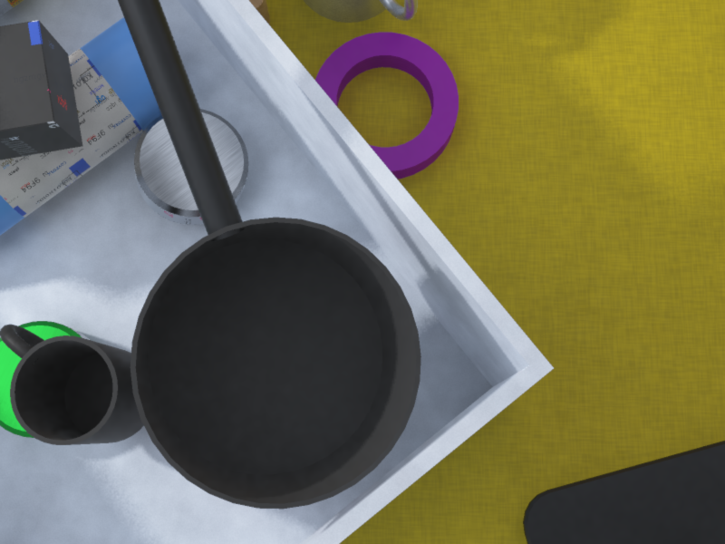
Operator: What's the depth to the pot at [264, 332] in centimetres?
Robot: 65.8 cm
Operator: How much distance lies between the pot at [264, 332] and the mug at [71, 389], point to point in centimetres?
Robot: 15.4 cm
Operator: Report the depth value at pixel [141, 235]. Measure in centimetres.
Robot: 76.0 cm
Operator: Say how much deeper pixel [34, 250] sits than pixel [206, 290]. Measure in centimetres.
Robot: 10.5 cm
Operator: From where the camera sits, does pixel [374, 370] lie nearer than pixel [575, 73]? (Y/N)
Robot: Y
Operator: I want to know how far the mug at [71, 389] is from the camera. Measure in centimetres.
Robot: 69.7 cm
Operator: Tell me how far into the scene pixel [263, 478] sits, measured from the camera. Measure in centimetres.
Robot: 64.0 cm
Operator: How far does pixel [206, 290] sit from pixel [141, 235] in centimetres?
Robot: 13.3 cm
